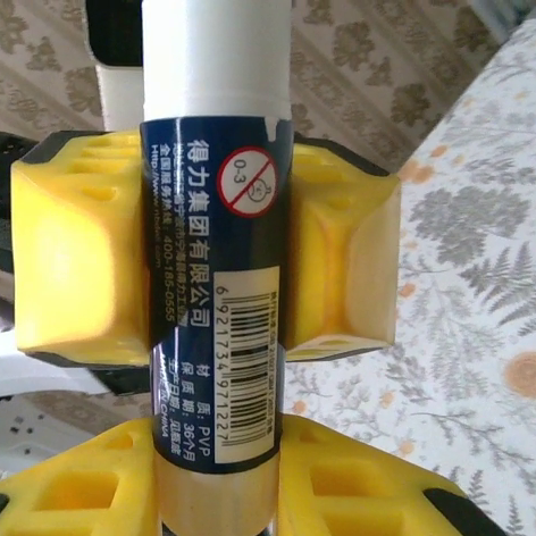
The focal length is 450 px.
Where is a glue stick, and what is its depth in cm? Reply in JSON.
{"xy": [217, 131], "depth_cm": 6.3}
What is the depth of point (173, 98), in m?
0.064
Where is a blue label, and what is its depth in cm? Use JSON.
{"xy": [214, 170], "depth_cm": 6.4}
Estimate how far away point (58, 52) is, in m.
0.593
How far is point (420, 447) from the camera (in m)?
0.420
